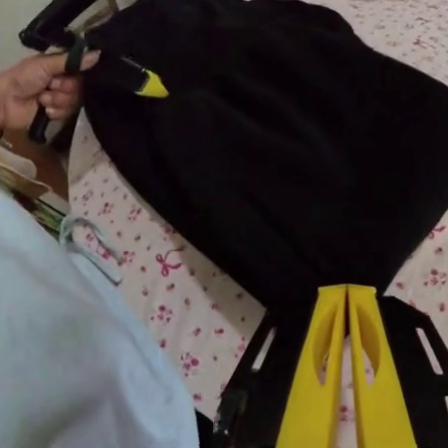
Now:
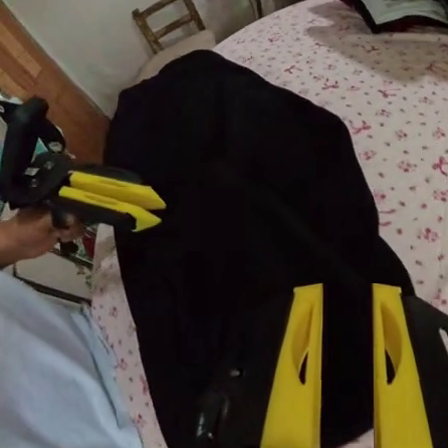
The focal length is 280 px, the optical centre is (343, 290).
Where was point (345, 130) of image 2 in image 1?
[340, 17]
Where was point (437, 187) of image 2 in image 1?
[422, 54]
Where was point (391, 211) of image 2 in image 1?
hidden
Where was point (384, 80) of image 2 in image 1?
out of view
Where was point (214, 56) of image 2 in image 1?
out of view
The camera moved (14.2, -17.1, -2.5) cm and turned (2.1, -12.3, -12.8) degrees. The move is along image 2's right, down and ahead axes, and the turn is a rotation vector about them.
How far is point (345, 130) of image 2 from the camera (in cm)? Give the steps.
Match in image 1: (340, 17)
Lens distortion: too large to triangulate
Estimated depth ≈ 31.6 cm
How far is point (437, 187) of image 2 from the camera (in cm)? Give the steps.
Match in image 1: (422, 54)
Lens distortion: too large to triangulate
Estimated depth ≈ 31.6 cm
